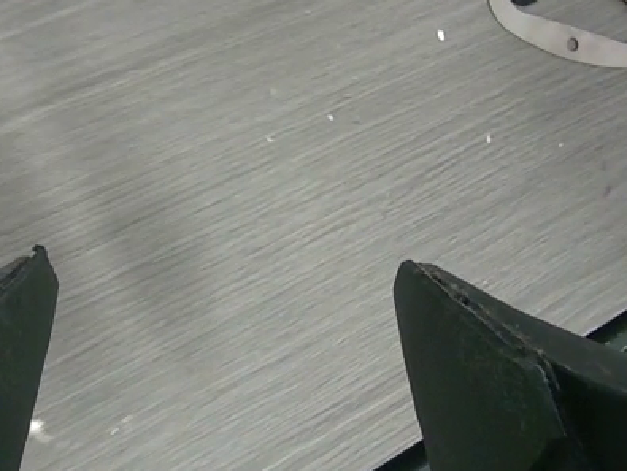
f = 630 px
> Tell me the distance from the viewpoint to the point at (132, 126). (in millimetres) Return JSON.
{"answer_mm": 271}
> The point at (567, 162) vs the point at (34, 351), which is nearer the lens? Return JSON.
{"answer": "point at (34, 351)"}
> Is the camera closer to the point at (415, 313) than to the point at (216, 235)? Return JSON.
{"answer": true}
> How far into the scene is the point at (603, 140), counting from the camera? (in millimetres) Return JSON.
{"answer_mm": 381}
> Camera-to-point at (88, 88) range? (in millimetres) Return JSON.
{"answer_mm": 263}
